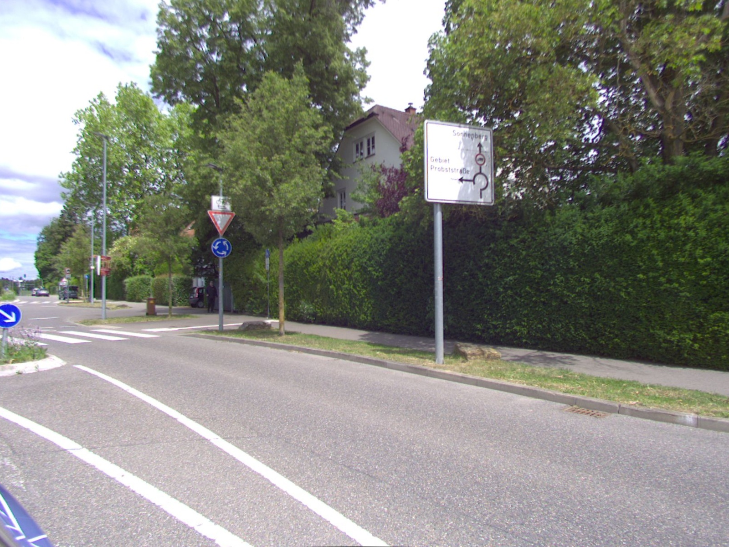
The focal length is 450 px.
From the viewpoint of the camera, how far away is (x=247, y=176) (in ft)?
38.5

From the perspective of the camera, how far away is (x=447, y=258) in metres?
12.7

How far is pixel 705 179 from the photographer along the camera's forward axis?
8.82m

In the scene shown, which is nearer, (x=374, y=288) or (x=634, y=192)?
(x=634, y=192)

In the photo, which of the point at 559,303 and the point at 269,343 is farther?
the point at 269,343

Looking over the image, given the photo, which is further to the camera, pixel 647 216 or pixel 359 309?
pixel 359 309

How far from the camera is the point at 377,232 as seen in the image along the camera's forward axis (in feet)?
51.1

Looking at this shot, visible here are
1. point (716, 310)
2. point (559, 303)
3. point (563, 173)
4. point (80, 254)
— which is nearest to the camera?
point (716, 310)

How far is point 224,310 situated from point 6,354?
18960 mm

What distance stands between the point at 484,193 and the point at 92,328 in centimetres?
1544

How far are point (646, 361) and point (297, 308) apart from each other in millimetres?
13262

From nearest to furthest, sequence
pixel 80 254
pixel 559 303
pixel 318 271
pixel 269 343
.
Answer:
pixel 559 303
pixel 269 343
pixel 318 271
pixel 80 254

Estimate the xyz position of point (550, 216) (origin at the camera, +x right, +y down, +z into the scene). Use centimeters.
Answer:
(443, -132, 1087)

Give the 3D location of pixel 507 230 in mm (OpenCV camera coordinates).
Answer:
(3686, -1068, 11705)

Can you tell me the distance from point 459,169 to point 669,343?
16.8ft

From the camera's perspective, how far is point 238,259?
935 inches

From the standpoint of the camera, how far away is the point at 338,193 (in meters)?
28.0

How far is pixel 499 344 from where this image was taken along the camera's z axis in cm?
1165

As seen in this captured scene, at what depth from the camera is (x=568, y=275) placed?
33.6 ft

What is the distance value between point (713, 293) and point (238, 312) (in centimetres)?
2058

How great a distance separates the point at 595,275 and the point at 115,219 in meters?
59.8

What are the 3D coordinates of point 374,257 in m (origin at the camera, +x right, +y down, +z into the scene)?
(0.33, -0.51, 15.22)

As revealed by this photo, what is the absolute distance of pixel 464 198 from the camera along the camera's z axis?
8.79m
